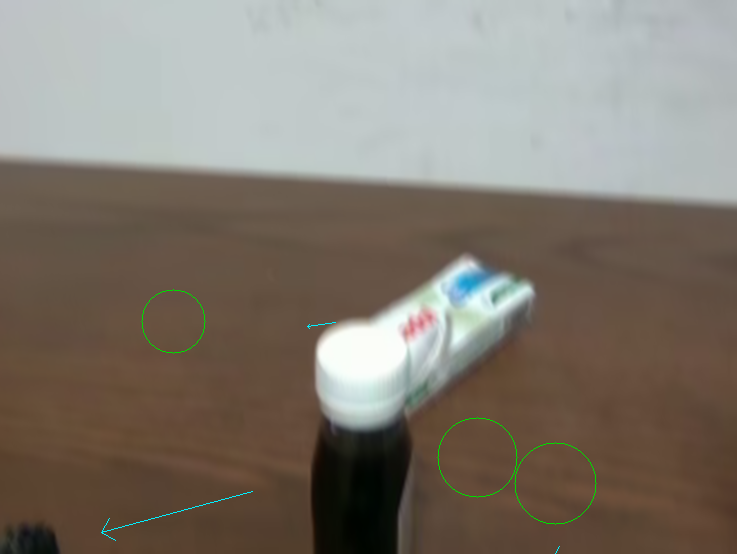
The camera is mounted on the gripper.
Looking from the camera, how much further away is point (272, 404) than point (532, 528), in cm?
It's 6.9 cm farther away.
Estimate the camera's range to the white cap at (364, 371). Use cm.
Roughly 22.6 cm from the viewpoint.
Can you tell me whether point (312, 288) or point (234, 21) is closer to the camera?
Point (312, 288) is nearer the lens.
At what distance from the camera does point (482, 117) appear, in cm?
Close to 58.6 cm.
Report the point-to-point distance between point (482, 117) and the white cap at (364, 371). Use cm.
roughly 40.3 cm
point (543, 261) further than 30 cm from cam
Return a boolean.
true
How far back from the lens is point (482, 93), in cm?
About 57.7 cm.
